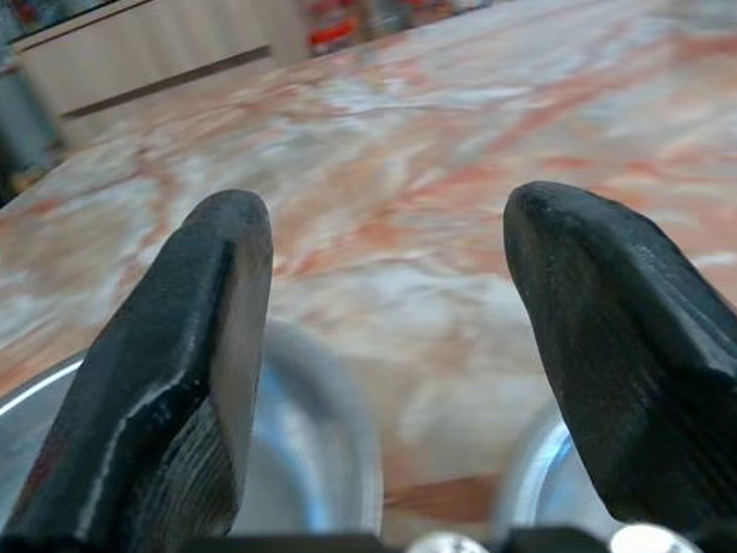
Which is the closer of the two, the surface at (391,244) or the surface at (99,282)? the surface at (391,244)
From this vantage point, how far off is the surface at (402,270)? 29.1cm
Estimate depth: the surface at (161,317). 6.0cm
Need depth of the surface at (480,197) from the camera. 33.6cm
